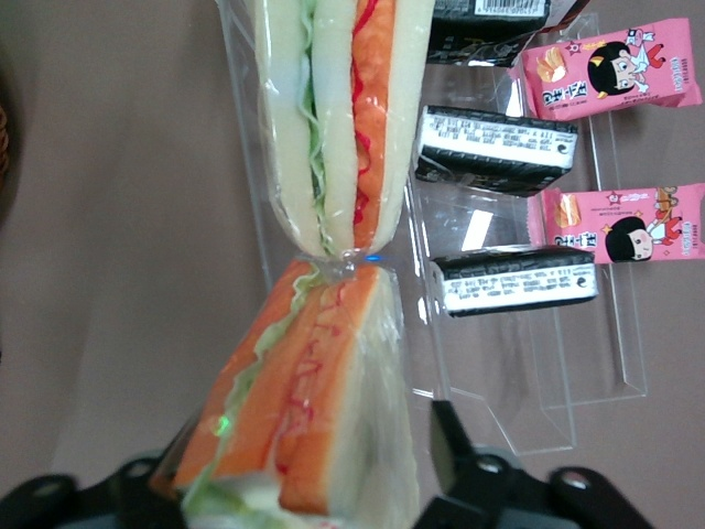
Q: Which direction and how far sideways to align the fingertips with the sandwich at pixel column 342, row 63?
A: 0.5cm right
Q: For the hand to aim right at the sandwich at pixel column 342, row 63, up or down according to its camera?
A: up
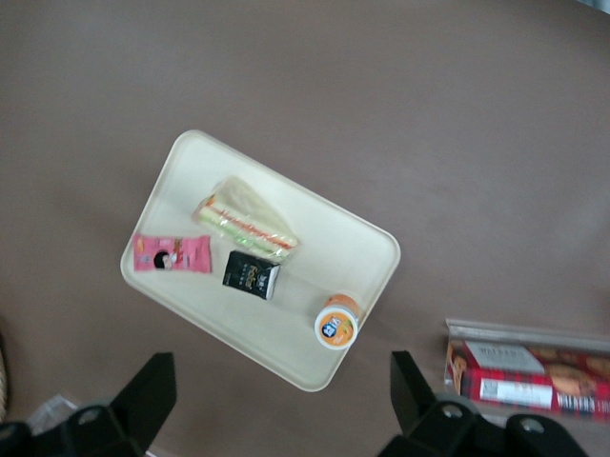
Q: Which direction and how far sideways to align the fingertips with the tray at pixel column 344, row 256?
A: 5.9cm right
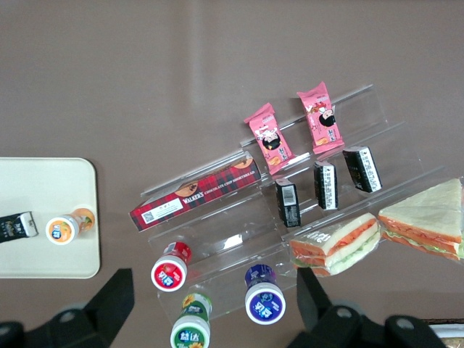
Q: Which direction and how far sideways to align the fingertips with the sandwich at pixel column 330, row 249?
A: 13.3cm right
